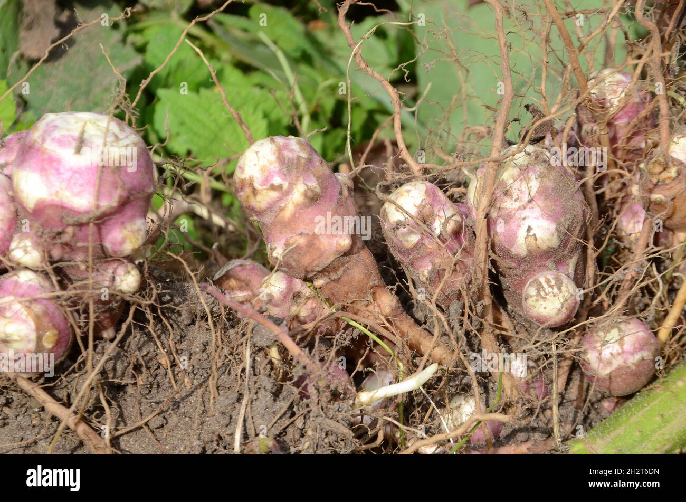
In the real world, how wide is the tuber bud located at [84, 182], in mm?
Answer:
approximately 63 mm
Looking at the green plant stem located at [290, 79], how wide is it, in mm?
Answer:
approximately 4 mm
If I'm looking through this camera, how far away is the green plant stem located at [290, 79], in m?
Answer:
approximately 0.543 m
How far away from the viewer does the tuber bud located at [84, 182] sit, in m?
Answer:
approximately 0.359 m
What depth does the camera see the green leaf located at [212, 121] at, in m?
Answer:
approximately 0.509 m
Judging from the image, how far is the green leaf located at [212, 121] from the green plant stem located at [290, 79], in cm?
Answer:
approximately 6.1 cm
